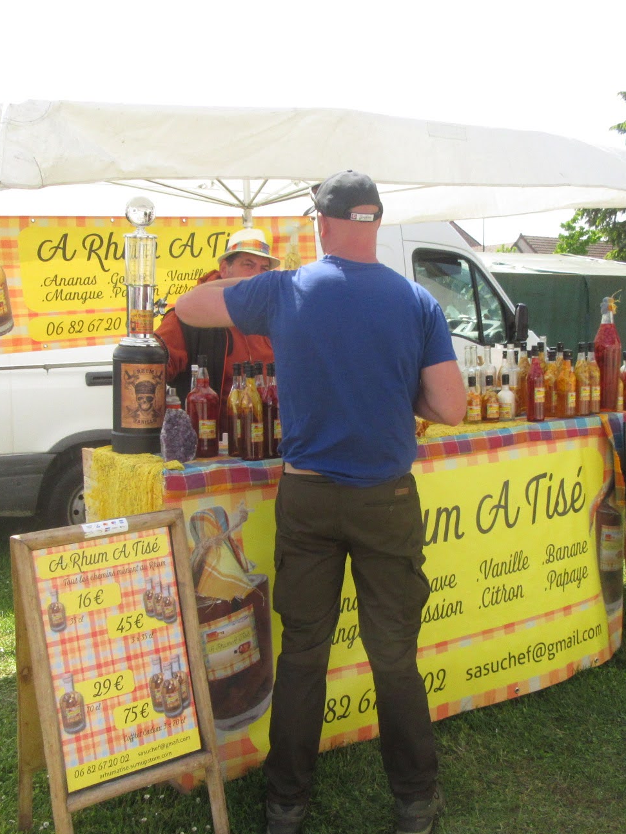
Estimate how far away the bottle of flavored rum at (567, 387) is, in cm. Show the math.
Edges: (566, 350), (566, 417)
Actual size ~ 30.9 cm
Apparent size = 417 - 350 = 67 px
Focal length ~ 870 px
Distance = focal length * actual size / apparent size = 870 * 30.9 / 67 = 401.2 cm
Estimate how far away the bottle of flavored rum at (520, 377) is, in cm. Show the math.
Edges: (522, 348), (520, 416)
Actual size ~ 31.5 cm
Apparent size = sqrt((522 - 520)**2 + (416 - 348)**2) = 68 px
Distance = focal length * actual size / apparent size = 870 * 31.5 / 68 = 403.0 cm
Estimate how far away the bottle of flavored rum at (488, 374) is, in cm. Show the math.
Edges: (486, 346), (484, 397)
Actual size ~ 23.6 cm
Apparent size = sqrt((486 - 484)**2 + (397 - 346)**2) = 51 px
Distance = focal length * actual size / apparent size = 870 * 23.6 / 51 = 402.6 cm
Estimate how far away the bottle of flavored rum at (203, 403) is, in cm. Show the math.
Edges: (200, 358), (200, 458)
Actual size ~ 36.0 cm
Apparent size = 458 - 358 = 100 px
Distance = focal length * actual size / apparent size = 870 * 36.0 / 100 = 313.2 cm
